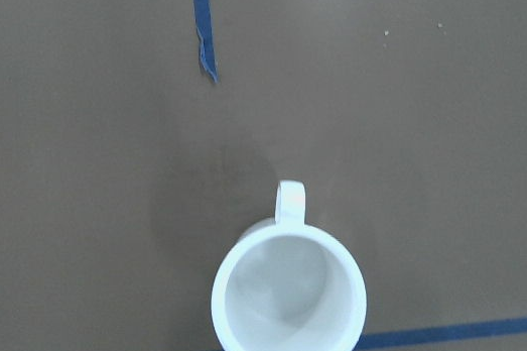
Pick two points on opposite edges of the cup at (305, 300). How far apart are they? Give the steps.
Real size ≈ 7.5 cm
Endpoints: (233, 247), (357, 339)
Apparent size = √((357 - 233)² + (339 - 247)²) = 154 px
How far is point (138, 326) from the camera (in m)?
0.29
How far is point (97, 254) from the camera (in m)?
0.29
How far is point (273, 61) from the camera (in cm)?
29.9
